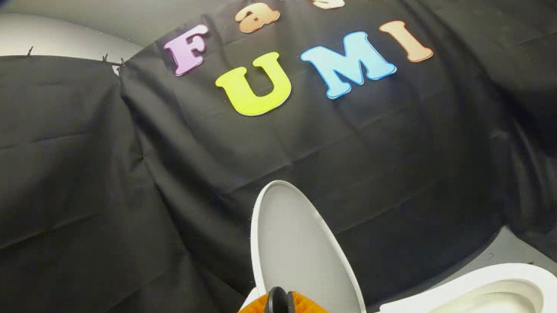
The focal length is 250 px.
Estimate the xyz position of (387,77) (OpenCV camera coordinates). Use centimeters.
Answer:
(49.1, -43.3, 101.2)

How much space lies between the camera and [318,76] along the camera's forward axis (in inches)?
40.47

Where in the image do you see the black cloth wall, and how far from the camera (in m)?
(91,212), 0.661 m

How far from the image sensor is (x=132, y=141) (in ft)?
3.288

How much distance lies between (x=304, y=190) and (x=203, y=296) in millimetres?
673

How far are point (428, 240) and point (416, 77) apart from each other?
0.899 meters

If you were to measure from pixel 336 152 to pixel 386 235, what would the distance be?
480mm

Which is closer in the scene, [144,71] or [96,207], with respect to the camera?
[96,207]

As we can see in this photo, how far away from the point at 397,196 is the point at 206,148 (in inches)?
33.70

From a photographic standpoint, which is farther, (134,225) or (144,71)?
(144,71)

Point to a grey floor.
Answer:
(491,247)

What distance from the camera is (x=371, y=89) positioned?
101.2 cm

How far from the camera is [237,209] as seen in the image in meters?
0.978

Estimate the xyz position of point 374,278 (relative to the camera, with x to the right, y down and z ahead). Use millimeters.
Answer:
(463, 649, 969)

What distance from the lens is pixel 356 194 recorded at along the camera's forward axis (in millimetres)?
986

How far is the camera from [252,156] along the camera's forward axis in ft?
3.277

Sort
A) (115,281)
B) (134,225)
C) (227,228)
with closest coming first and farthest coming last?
(115,281)
(134,225)
(227,228)

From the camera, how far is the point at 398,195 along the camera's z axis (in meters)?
0.978

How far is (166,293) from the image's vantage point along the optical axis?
0.720 metres
